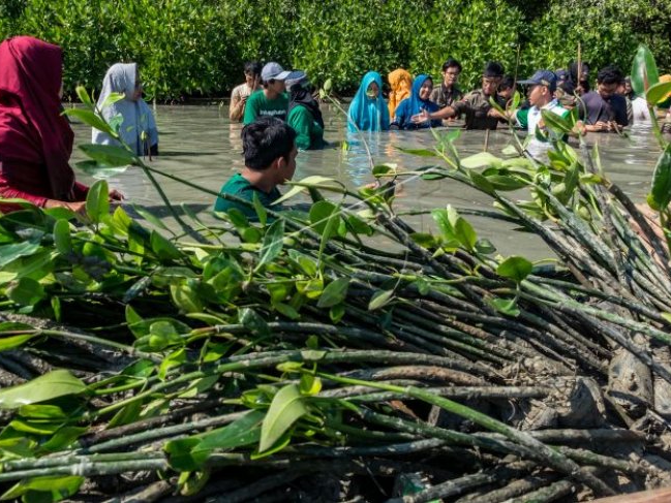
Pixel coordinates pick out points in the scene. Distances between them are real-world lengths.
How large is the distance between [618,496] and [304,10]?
18.3 metres

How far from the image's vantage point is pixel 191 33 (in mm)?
16785

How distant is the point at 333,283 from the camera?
1.81 metres

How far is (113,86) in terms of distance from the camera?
7.19 meters

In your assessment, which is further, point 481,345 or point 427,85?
point 427,85

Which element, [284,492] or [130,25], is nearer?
[284,492]

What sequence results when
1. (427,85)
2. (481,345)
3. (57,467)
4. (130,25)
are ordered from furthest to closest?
(130,25) → (427,85) → (481,345) → (57,467)

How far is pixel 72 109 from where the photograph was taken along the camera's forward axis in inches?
73.8

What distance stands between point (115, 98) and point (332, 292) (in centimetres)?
63

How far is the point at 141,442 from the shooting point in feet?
5.62

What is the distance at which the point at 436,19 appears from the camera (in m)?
18.0

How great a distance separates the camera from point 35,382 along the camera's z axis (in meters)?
1.68

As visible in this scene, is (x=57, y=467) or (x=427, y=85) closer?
(x=57, y=467)

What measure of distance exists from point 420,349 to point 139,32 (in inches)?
612

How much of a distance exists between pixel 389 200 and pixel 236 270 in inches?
19.9

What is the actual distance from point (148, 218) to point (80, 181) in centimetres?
596

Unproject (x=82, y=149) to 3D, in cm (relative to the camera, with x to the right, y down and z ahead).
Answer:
(-54, -22, 189)

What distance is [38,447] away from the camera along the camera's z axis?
66.1 inches

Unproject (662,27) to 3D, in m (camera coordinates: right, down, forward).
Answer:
(7.81, -5.36, 21.06)

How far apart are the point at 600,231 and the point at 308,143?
7056mm

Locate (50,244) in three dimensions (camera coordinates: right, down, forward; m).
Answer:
(-0.61, -0.02, 1.89)

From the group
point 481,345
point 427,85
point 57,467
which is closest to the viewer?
point 57,467

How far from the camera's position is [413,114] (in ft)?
39.6
